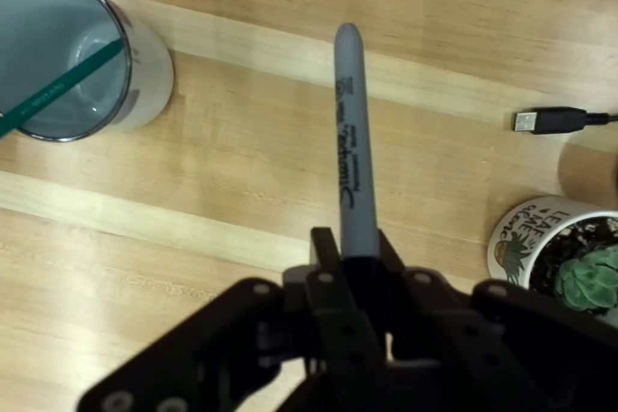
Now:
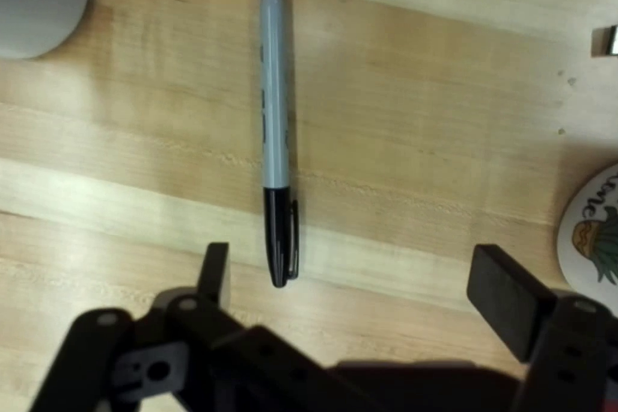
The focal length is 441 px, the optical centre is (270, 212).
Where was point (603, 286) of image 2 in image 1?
hidden
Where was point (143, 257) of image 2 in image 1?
[197, 264]
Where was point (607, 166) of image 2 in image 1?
[518, 204]
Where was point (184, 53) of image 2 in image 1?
[232, 126]
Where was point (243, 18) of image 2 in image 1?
[272, 104]
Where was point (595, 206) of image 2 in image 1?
[507, 231]
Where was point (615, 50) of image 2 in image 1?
[517, 128]
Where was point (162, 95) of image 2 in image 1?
[216, 153]
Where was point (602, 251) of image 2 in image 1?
[508, 261]
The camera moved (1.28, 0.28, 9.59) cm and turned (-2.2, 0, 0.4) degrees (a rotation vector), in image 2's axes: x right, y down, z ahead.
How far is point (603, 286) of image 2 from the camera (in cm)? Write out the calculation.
Same point in image 1: hidden, so can't triangulate
Depth ≈ 17.8 cm
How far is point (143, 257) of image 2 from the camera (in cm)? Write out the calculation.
Same point in image 1: (197, 264)
Lens distortion: small
Without the rotation = (197, 264) rotated by (2.2, 0, -0.4) degrees = (198, 247)
Shift in x = 198 - 143 = 55 px
Pixels from centre = 198 - 270 = -72 px
Depth = (focal length · move right - pixels from centre · move ahead) / shift = (441 · 1.28 - (-72) · 9.59) / 55 = (564.48 - (-690.48)) / 55 = 1254.96 / 55 = 22.8 cm
